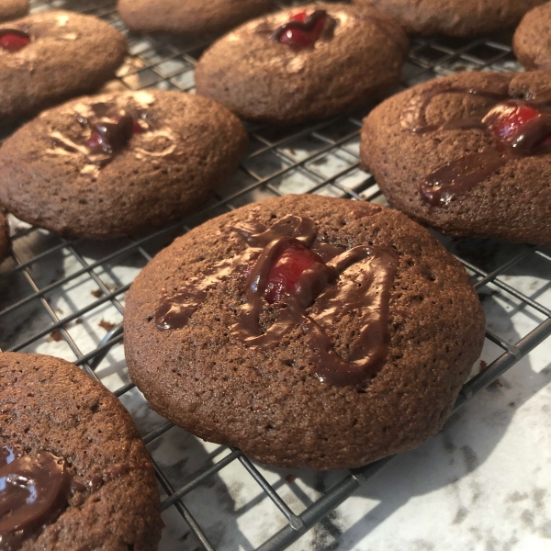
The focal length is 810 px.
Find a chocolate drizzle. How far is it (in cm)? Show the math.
Position in the image: (308, 298)
Edges: (163, 291), (387, 311)
Span in pixels = √((387 - 163)² + (311 - 291)²) = 225 px
Actual span ≈ 4.5 cm
Distance from the camera = focal length × actual span / span in pixels = 810 × 4.5 / 225 = 16.2 cm
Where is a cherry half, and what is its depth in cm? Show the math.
Position in the image: (288, 271)
Edges: (266, 300), (307, 249)
Span in pixels = √((307 - 266)² + (300 - 249)²) = 65 px
Actual span ≈ 1.3 cm
Distance from the camera = focal length × actual span / span in pixels = 810 × 1.3 / 65 = 16.2 cm
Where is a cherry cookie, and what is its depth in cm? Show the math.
Position in the image: (306, 331)
Edges: (127, 331), (482, 333)
Span in pixels = √((482 - 127)² + (333 - 331)²) = 355 px
Actual span ≈ 7.1 cm
Distance from the camera = focal length × actual span / span in pixels = 810 × 7.1 / 355 = 16.2 cm
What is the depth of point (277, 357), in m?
0.157
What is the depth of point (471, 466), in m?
0.160
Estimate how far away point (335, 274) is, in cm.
16.6
